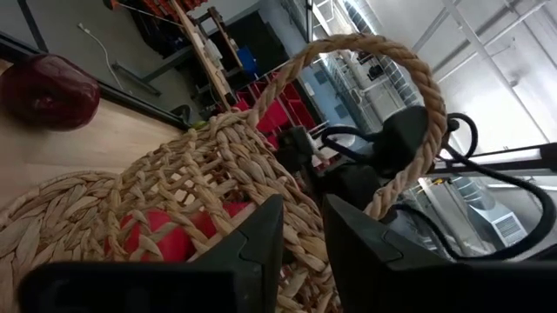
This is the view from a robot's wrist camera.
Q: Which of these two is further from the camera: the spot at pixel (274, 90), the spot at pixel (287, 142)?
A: The spot at pixel (287, 142).
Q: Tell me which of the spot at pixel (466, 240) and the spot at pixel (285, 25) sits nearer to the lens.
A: The spot at pixel (466, 240).
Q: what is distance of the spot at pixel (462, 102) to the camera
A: 262 centimetres.
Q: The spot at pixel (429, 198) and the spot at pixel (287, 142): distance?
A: 318 centimetres.
